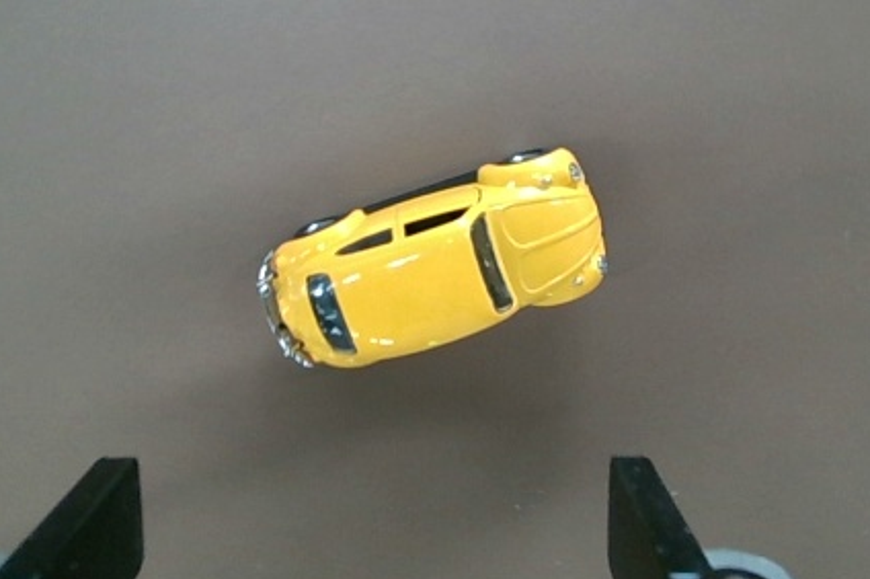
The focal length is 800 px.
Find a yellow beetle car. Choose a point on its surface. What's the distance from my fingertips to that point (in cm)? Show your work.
Where the fingertips would meet: pixel (377, 471), depth ≈ 16.4 cm
Yellow beetle car: pixel (423, 269), depth ≈ 23.1 cm
Forward = object depth − fingertip depth = 23.1 − 16.4 = 6.7 cm
Right of the fingertips ≈ 0.9 cm
Down from the fingertips ≈ -3.4 cm
Straight-line distance = √(forward² + right² + down²) = √(6.7² + 0.9² + (-3.4)²) = 7.6 cm
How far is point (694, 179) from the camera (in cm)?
26.1
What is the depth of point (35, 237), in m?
0.259
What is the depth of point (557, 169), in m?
0.242
